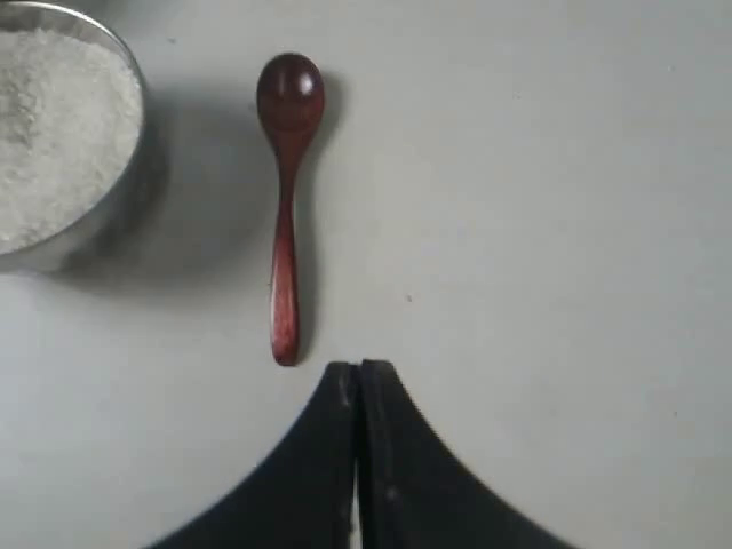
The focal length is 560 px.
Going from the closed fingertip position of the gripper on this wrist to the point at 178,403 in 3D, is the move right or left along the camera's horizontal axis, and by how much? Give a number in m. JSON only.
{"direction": "left", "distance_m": 0.090}

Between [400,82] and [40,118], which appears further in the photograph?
[400,82]

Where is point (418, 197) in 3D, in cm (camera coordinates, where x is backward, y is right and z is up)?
(-31.9, 3.0, 3.1)

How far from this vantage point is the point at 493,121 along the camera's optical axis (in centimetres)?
33.7

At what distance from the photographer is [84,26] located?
282mm

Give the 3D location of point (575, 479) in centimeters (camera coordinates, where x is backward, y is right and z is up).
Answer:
(-26.6, 9.9, -10.7)

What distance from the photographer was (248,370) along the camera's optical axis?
0.28m

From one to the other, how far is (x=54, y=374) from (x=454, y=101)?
265 millimetres

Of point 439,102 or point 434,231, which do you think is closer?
point 434,231

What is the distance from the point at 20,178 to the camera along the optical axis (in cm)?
26.3

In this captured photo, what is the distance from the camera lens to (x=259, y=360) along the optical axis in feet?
0.93

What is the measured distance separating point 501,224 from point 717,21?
20.8cm

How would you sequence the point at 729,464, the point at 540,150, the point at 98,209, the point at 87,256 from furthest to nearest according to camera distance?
the point at 540,150
the point at 87,256
the point at 729,464
the point at 98,209

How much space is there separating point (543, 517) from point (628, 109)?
0.23 m

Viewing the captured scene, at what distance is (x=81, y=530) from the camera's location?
0.26 m

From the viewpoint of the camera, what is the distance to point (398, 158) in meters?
0.33

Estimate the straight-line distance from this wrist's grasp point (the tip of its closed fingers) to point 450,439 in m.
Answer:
0.17

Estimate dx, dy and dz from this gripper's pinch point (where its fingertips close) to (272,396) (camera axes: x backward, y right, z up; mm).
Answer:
(-158, -45, -40)

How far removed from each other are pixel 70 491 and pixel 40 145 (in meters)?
0.16

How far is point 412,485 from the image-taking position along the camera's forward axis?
0.07 metres

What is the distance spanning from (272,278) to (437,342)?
3.59 inches

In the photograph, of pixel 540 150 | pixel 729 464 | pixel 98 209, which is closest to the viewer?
pixel 98 209

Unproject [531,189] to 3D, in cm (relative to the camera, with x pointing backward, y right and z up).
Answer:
(-32.1, 9.5, 3.5)

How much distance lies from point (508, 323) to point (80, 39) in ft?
0.86

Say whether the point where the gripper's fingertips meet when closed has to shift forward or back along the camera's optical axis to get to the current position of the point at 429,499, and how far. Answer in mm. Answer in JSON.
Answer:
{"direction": "back", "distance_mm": 51}

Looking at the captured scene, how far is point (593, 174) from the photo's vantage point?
32.5 cm
